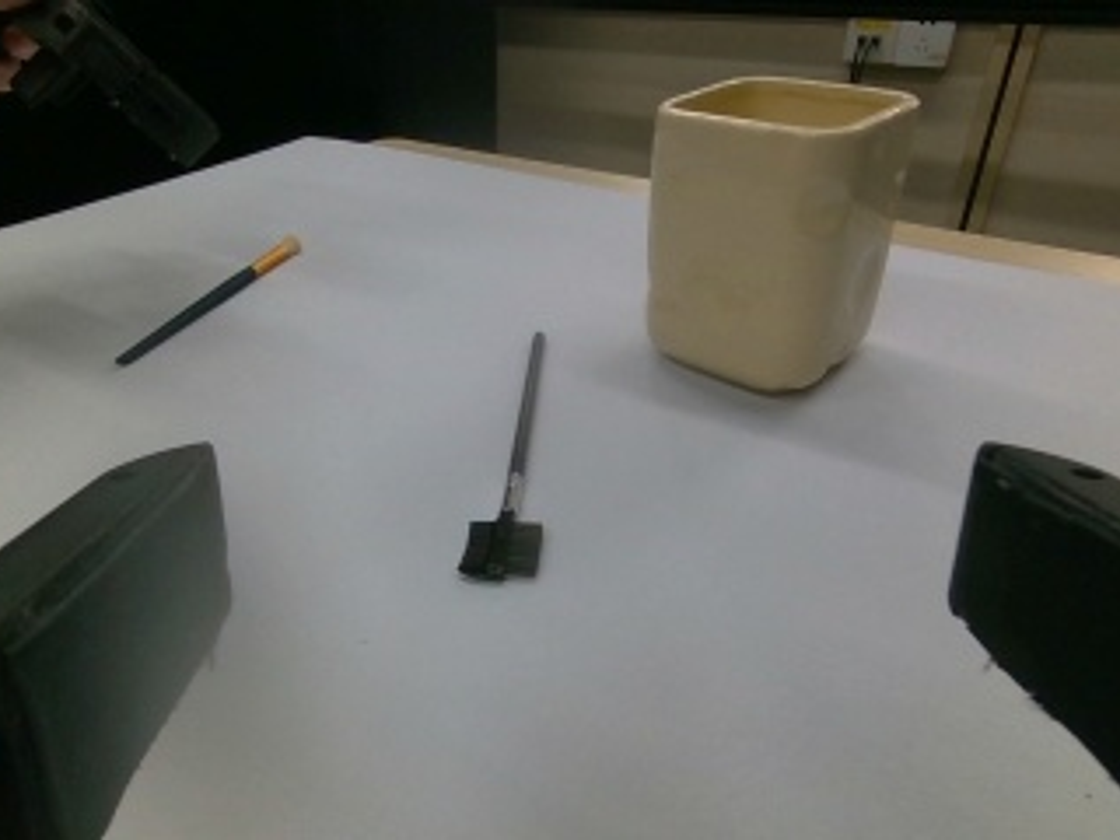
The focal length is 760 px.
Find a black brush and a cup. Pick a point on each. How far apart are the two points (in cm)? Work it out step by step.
Black brush: at (512, 456), depth ≈ 29.1 cm
Cup: at (775, 225), depth ≈ 27.7 cm
Offset in the image plane ≈ 12.8 cm
Depth offset = 29.1 - 27.7 = 1.4 cm
Straight-line distance = sqrt(offset in the image plane^2 + depth offset^2) = sqrt(12.8^2 + 1.4^2) = 12.9 cm
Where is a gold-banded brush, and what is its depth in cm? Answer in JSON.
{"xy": [208, 299], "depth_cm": 42.4}
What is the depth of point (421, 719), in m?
0.20
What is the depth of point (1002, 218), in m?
1.36
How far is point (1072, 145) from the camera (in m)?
1.25
